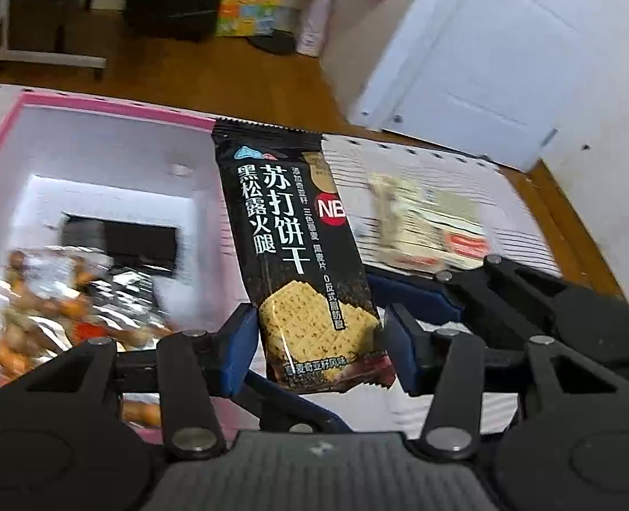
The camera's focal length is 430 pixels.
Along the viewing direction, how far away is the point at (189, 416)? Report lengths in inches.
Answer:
2.7
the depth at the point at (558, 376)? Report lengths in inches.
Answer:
3.4
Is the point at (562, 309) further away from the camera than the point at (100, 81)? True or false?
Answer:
False
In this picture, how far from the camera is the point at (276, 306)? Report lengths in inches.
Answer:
6.2
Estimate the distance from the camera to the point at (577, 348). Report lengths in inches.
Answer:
5.1
